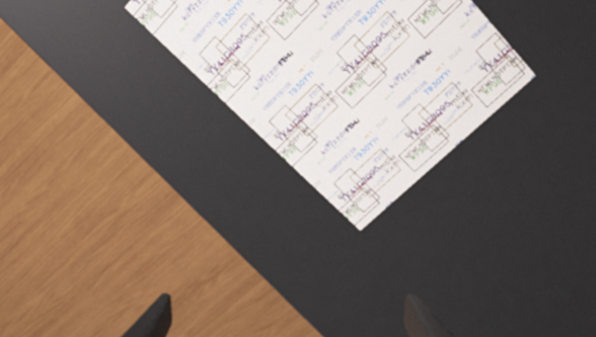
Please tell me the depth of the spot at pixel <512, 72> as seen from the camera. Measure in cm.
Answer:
38.7 centimetres
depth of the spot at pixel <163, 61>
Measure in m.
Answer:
0.378 metres
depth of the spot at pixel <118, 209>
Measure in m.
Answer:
1.196 metres
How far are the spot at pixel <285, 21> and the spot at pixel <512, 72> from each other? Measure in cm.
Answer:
20.5 centimetres
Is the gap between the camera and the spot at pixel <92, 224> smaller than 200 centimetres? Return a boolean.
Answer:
true
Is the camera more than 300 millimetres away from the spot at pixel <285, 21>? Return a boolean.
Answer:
true
